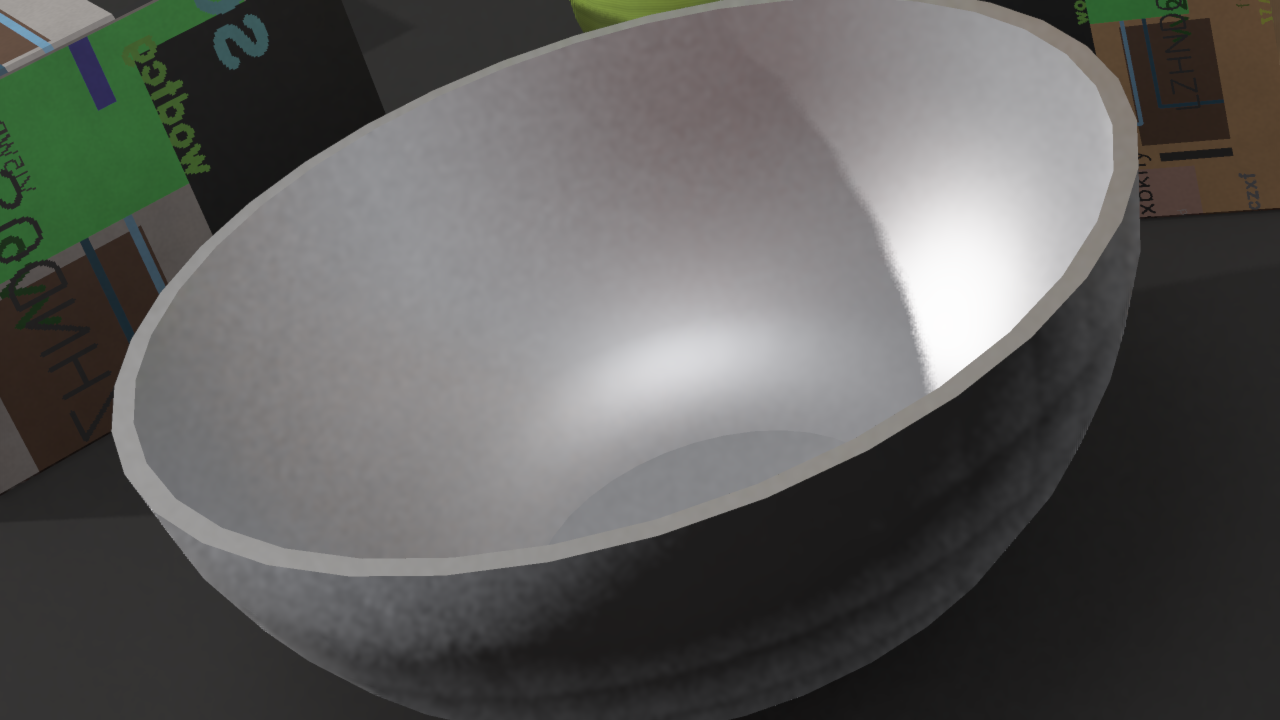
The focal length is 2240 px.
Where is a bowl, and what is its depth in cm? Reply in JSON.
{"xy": [651, 358], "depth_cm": 35.4}
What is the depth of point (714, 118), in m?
0.353
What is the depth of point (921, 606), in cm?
26.3
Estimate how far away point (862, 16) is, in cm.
33.5
